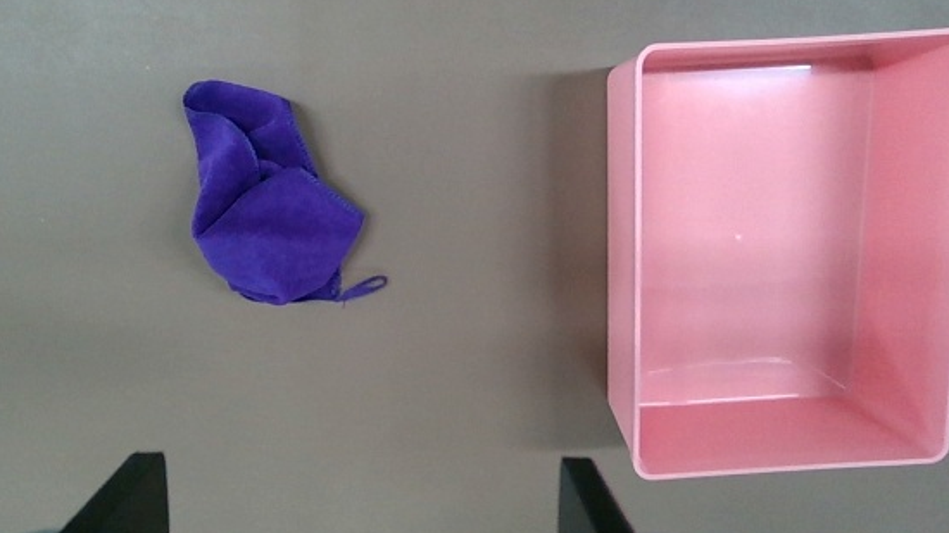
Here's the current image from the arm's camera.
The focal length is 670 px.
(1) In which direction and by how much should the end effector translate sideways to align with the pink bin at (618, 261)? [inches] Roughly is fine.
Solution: 7 in to the right
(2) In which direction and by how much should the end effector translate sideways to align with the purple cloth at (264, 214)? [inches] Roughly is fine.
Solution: 4 in to the left
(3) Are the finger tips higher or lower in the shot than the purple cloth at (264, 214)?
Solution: lower
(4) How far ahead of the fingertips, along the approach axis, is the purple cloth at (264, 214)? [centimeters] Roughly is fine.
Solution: about 36 cm
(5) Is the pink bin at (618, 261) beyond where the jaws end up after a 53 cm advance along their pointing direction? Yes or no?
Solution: no
